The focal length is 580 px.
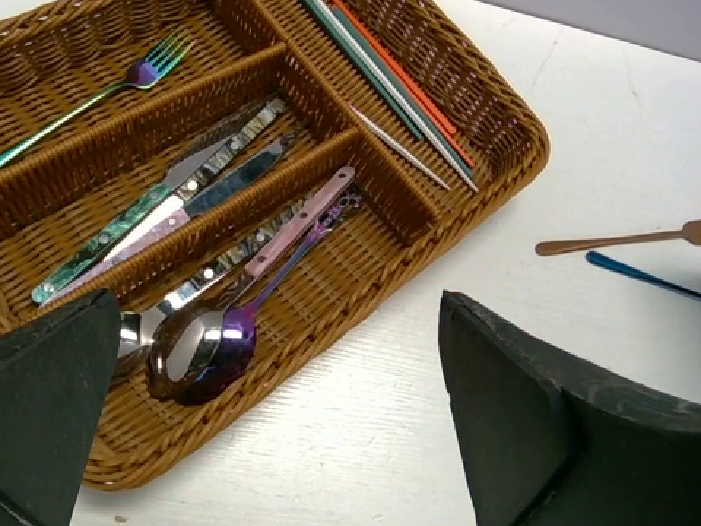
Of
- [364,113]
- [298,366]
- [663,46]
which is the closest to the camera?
[298,366]

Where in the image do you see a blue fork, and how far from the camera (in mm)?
[641, 275], 502 mm

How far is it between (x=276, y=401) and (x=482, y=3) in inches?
17.08

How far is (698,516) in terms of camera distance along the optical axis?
6.0 centimetres

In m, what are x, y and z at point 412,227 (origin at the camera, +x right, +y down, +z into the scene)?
(0.044, -0.026, 0.418)

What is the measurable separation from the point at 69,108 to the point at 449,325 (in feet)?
1.209

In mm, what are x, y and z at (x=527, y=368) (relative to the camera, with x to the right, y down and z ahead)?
(28, 17, 94)

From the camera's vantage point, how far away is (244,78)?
15.94 inches

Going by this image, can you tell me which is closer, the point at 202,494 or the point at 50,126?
the point at 202,494

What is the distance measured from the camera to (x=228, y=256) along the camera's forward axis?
1.263 feet

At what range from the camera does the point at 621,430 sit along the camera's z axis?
68mm

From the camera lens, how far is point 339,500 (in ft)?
1.213

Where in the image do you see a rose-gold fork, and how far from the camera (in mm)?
[644,238], 516 mm

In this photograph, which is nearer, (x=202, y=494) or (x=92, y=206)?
(x=202, y=494)

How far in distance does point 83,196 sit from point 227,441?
193 mm

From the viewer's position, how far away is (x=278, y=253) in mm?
387

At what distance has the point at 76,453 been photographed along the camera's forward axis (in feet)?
0.391

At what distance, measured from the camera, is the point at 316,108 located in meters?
0.424

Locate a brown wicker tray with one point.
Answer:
(484, 101)

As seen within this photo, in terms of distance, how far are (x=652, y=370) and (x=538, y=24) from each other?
0.342 meters
